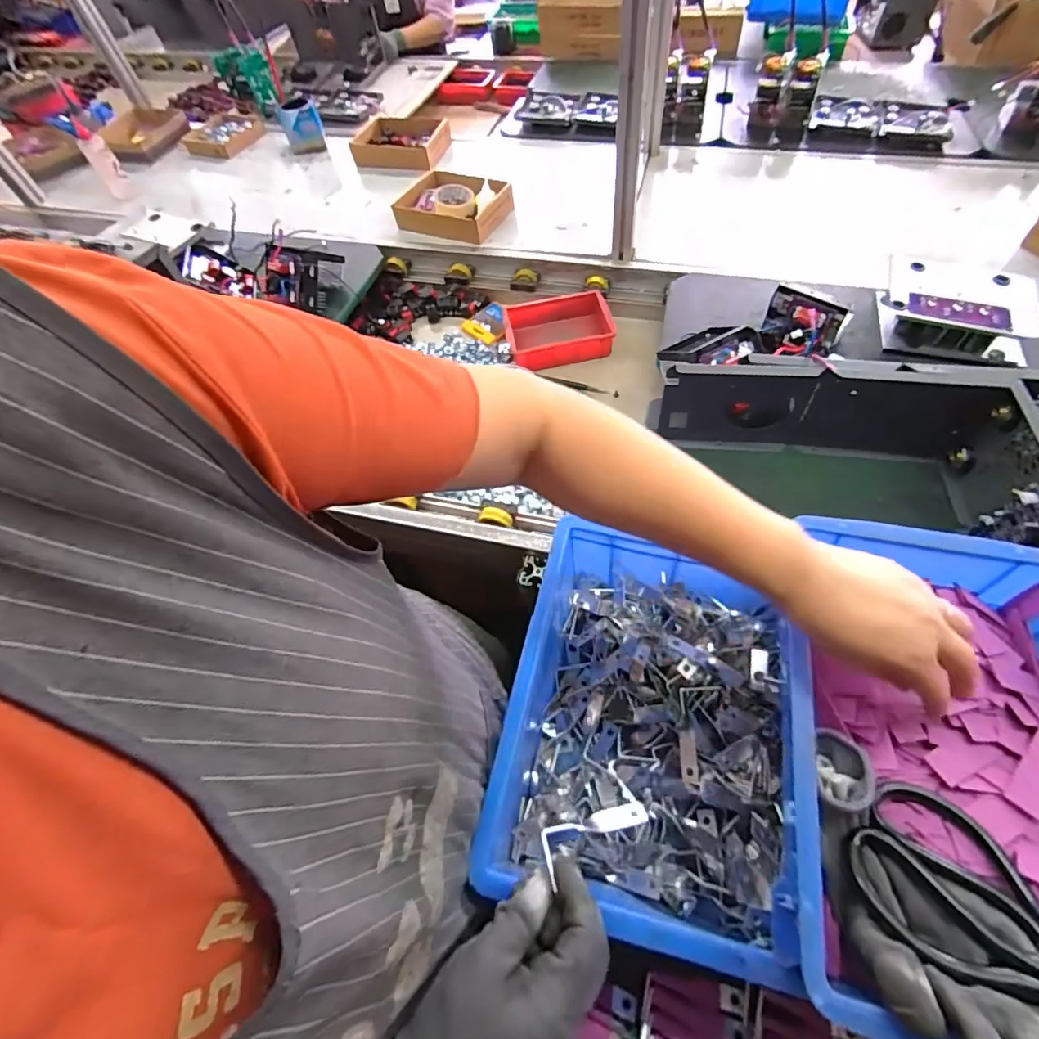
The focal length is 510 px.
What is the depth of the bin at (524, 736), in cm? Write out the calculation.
Edge pixels: (569, 517), (797, 992)
Real size: about 48.6 cm
Size in the image = sqrt((797 - 569)^2 + (992 - 517)^2) = 527 px
Distance = focal length * real size / size in the image = 510 * 48.6 / 527 = 47.0 cm
